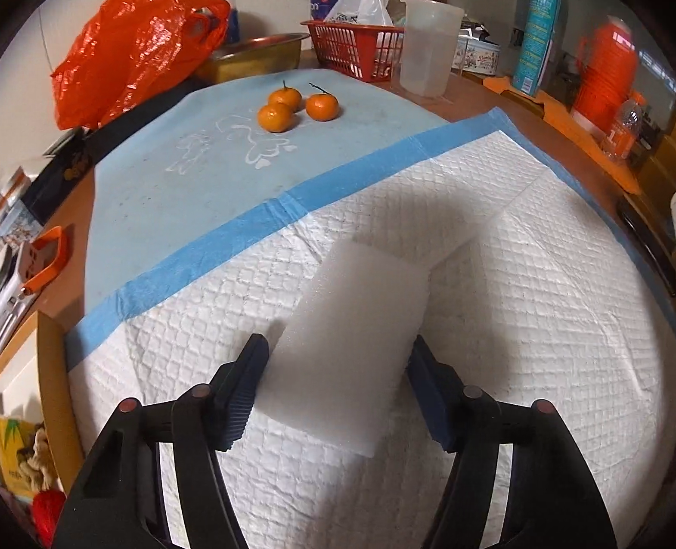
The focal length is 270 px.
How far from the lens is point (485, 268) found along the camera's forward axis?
5.76 inches

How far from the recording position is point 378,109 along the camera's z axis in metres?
0.262

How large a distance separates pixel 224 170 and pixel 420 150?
0.172m

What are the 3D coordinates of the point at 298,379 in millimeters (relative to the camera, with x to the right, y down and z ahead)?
(-15, 41, 96)

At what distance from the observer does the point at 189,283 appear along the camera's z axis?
0.474 ft

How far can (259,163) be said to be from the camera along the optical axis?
0.205m

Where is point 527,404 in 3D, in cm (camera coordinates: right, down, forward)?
(10.1, 6.9, 10.2)

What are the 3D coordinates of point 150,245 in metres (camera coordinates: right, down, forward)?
(-0.140, -0.022, 0.162)

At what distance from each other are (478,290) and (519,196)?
116 mm

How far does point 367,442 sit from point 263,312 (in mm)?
83

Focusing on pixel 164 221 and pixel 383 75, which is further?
pixel 383 75

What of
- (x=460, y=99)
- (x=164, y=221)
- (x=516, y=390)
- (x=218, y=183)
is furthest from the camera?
(x=460, y=99)

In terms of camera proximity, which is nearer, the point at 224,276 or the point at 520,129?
the point at 224,276

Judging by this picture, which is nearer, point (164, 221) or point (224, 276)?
point (224, 276)

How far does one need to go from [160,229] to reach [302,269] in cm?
12.3

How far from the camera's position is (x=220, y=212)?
0.575 ft

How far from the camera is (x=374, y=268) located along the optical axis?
0.398 feet

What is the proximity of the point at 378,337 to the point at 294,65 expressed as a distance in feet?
1.364

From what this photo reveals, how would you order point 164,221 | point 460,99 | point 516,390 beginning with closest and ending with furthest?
1. point 516,390
2. point 164,221
3. point 460,99

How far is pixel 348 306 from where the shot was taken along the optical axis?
11.1 cm

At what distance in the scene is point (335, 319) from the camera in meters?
0.109

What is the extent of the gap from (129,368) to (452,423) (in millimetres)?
165

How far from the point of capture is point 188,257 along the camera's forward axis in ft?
0.506
